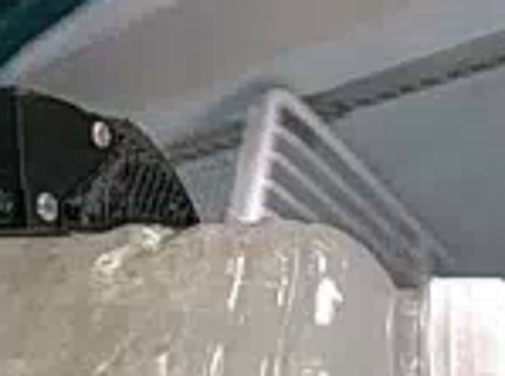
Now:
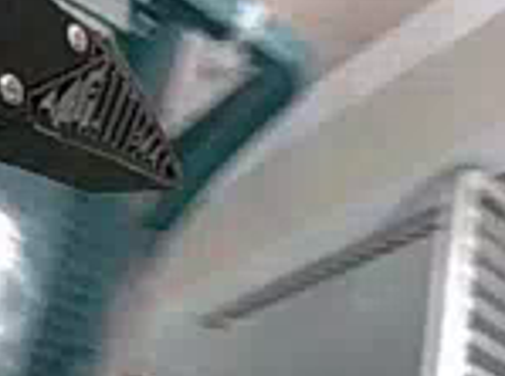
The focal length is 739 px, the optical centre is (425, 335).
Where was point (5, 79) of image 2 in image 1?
moved
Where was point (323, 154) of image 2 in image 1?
[127, 53]
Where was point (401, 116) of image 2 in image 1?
[208, 27]
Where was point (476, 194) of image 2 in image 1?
[281, 113]
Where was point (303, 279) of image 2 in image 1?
hidden
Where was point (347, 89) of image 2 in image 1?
out of view
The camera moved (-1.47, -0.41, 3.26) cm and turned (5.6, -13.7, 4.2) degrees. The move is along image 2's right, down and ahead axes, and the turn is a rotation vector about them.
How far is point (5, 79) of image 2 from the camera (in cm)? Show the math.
Same point in image 1: it moved, so can't triangulate
Depth ≈ 12.1 cm
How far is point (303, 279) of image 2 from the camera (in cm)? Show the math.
Same point in image 1: hidden, so can't triangulate
Depth ≈ 49.0 cm
